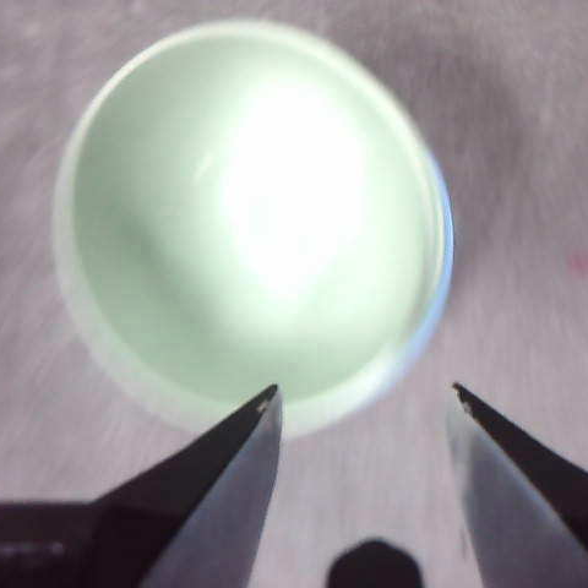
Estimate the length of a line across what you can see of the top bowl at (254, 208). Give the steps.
Real size ≈ 13.9 cm
Edge pixels: (139, 52), (354, 410)
Size in the image = √((354 - 139)² + (410 - 52)²) = 418 px
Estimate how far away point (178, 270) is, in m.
0.24
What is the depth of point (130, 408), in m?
0.29
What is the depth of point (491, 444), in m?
0.10
